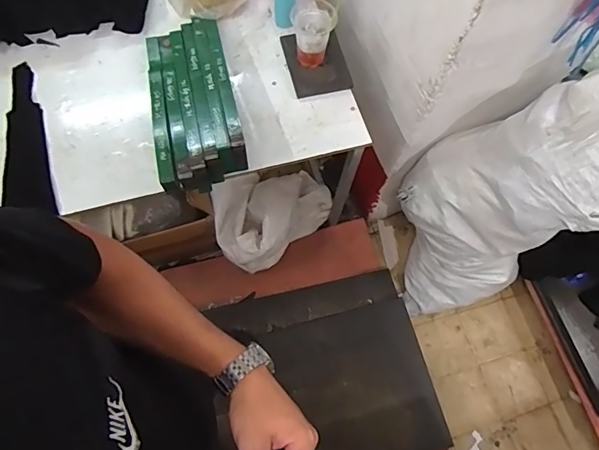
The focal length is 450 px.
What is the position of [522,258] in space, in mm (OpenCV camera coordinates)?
(843, 125, 1691)

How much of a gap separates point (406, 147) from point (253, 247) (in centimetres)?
57.1

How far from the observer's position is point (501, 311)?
5.890 ft

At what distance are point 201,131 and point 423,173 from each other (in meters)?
0.685

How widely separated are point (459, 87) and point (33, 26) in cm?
114.7

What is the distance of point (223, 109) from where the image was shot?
1.084 meters

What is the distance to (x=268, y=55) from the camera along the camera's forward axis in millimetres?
1269

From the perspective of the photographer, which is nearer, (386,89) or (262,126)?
(262,126)

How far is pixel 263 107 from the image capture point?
1208 millimetres

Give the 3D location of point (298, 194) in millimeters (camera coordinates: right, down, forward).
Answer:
(-4, -115, 1694)

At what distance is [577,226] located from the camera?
1061 millimetres

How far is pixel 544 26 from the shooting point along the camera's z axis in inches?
38.68

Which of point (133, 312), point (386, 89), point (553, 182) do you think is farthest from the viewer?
point (386, 89)

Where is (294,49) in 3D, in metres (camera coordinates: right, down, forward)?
(-0.014, -0.496, 1.263)

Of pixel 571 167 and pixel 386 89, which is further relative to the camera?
pixel 386 89

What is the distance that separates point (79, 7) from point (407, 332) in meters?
1.445

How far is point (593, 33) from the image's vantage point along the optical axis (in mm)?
1011

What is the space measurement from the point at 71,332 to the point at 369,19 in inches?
49.99

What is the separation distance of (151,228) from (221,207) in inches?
10.15

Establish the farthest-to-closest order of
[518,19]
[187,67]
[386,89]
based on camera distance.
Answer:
1. [386,89]
2. [187,67]
3. [518,19]

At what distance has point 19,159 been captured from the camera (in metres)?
1.105

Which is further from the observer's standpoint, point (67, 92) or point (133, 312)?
point (67, 92)

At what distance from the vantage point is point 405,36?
1.208 meters
